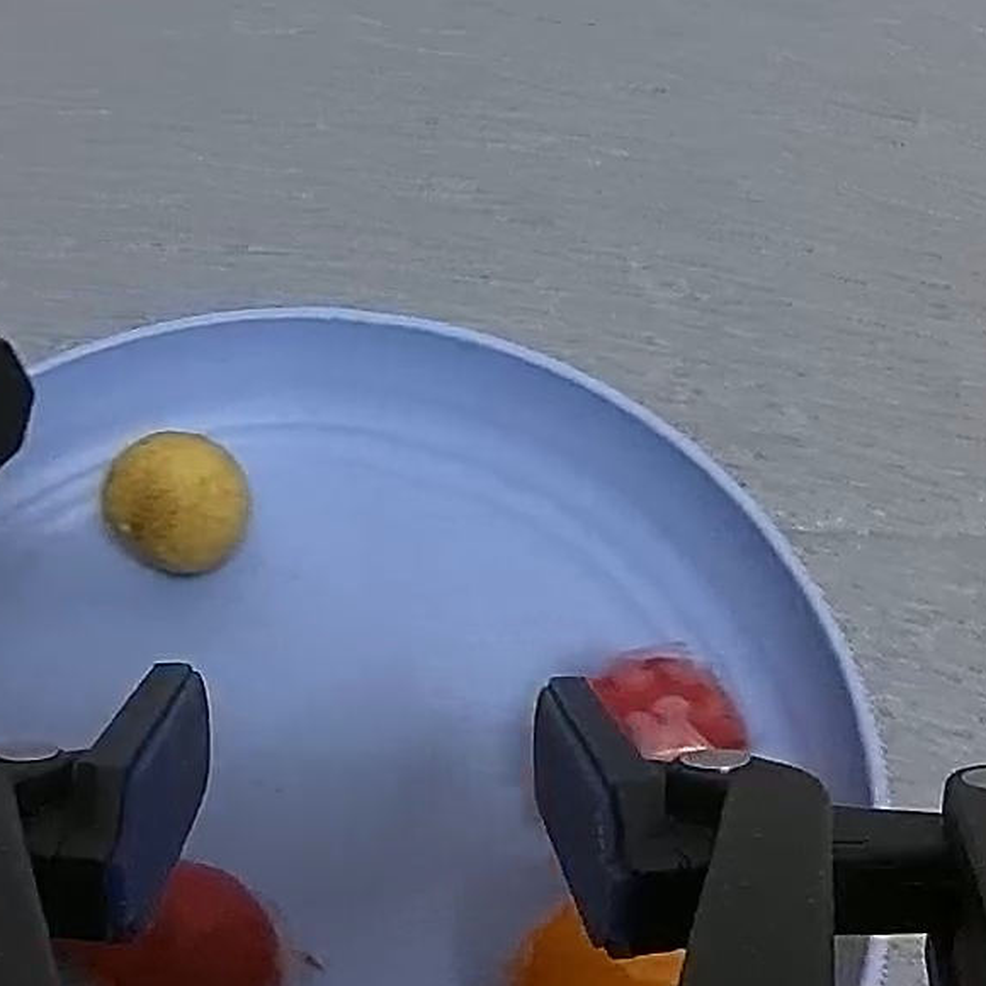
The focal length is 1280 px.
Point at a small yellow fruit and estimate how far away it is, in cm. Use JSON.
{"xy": [177, 502], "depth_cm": 22.8}
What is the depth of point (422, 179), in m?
0.31
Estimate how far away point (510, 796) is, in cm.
21.0
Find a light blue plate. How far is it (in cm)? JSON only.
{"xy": [471, 422], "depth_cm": 24.3}
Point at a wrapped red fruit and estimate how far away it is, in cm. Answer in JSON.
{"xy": [667, 702], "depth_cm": 19.2}
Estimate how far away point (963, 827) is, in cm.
8.0
